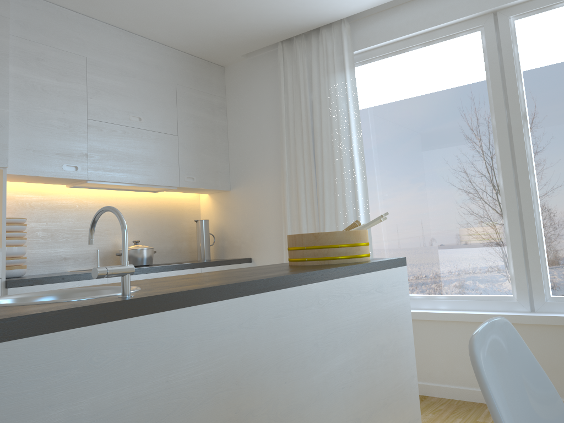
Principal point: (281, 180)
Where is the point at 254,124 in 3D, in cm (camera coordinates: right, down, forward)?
(-24, -49, 425)

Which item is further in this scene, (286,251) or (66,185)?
(286,251)

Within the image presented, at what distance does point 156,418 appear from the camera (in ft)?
3.50

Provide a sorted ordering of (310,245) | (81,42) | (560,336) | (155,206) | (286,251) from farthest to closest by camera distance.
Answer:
(155,206), (286,251), (81,42), (560,336), (310,245)

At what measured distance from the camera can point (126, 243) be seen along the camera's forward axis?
3.70 feet

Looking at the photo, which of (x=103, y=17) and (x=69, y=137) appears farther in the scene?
(x=103, y=17)

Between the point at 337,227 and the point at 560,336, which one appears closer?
the point at 560,336

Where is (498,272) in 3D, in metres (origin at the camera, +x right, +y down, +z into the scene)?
(1.37, 0.58, 3.09)

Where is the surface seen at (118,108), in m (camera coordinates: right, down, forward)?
(-1.17, -0.52, 3.50)

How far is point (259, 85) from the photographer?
13.9ft

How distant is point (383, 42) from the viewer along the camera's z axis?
3.57 meters

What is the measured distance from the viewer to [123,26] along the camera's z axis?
11.7ft

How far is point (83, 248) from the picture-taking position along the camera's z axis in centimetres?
357

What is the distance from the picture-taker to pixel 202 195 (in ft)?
15.0

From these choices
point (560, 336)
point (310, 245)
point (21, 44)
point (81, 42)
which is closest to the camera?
point (310, 245)

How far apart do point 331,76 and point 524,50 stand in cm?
132

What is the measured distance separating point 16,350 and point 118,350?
0.69 ft

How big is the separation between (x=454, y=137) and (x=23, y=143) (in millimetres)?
2745

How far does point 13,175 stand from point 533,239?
10.3ft

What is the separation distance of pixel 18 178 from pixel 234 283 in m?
2.27

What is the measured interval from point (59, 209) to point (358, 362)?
99.5 inches

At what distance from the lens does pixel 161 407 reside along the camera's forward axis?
1.08m

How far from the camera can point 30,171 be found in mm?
2927
